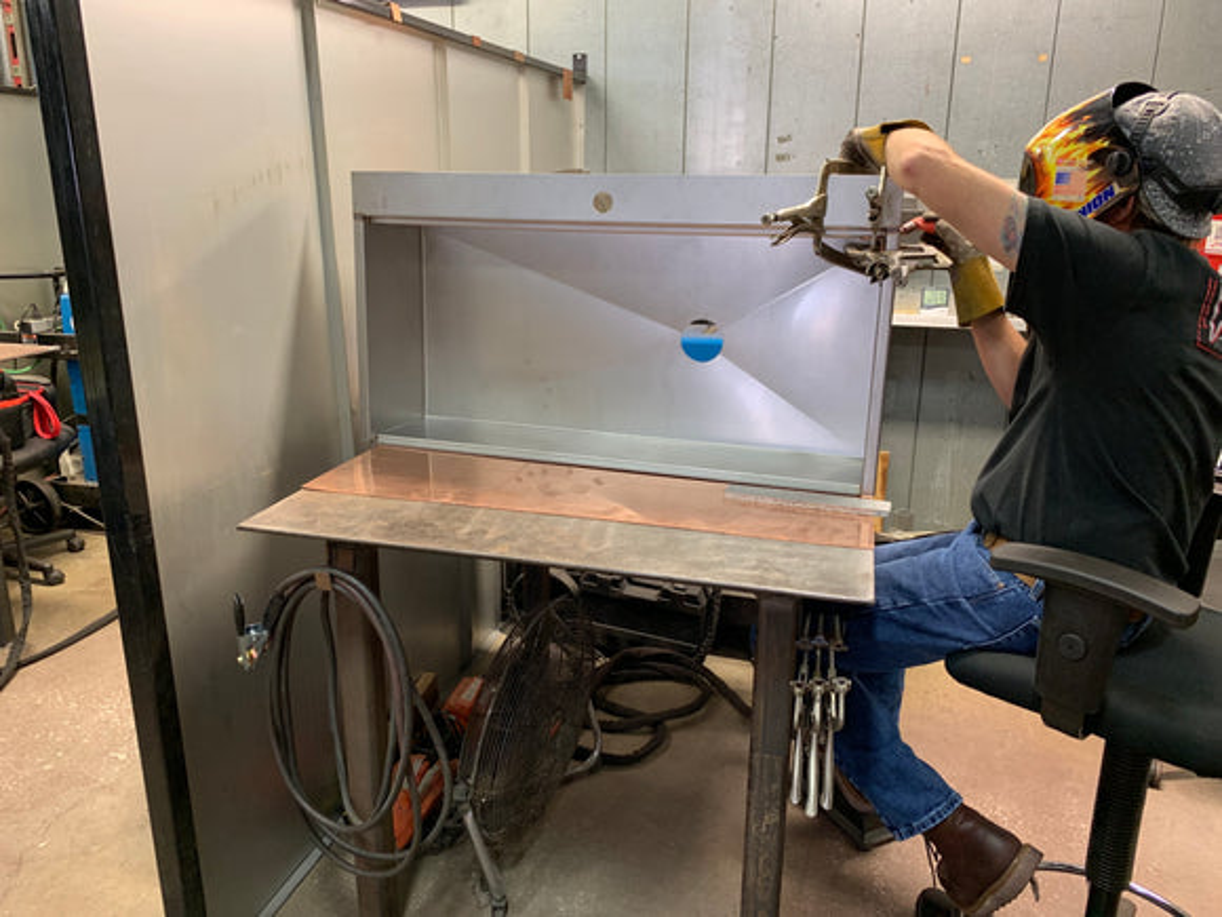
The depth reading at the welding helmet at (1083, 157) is 1.71 m.
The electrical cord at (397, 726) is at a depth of 1.94 m.
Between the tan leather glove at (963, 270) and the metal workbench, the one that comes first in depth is the metal workbench.
